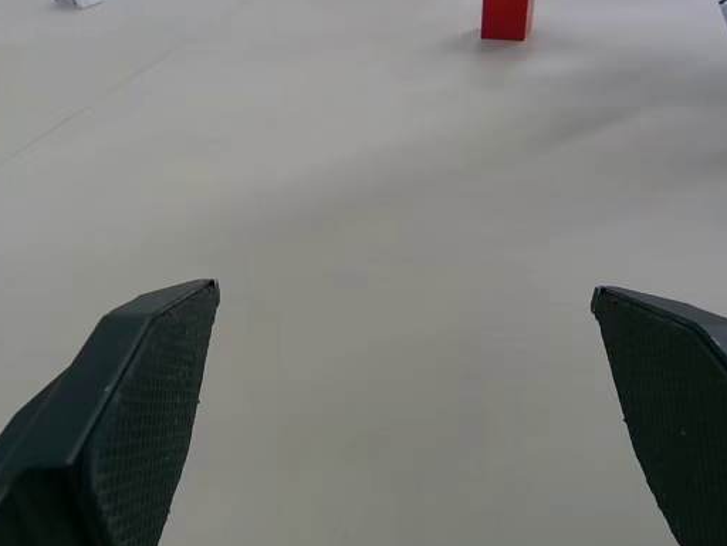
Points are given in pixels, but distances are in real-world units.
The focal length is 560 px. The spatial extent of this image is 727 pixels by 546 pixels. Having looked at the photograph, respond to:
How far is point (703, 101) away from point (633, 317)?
11.74 inches

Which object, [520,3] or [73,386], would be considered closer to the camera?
[73,386]

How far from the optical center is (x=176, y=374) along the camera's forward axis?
0.080 metres

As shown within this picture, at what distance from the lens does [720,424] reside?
6.7cm

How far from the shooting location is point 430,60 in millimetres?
413

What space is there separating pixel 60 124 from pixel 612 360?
1.392 feet

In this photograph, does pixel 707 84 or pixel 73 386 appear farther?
pixel 707 84

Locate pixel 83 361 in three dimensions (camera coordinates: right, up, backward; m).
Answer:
(-0.034, -0.011, -0.068)

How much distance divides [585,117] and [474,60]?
0.114 m

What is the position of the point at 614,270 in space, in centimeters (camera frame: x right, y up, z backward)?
(10.1, 0.1, -22.4)

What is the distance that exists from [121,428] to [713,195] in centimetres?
27.5

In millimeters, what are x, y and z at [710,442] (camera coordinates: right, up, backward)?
(43, -21, -69)

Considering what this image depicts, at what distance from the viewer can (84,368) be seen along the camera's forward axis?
0.067 metres

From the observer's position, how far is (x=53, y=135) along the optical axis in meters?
0.392

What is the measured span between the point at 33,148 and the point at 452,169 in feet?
0.944

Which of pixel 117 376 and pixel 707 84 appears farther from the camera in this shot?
pixel 707 84

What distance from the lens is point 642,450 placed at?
0.278ft

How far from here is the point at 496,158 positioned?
0.298 metres

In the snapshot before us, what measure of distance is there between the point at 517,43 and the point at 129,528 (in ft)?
1.410

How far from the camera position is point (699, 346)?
7.2 cm

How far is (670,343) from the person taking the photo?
0.078 metres
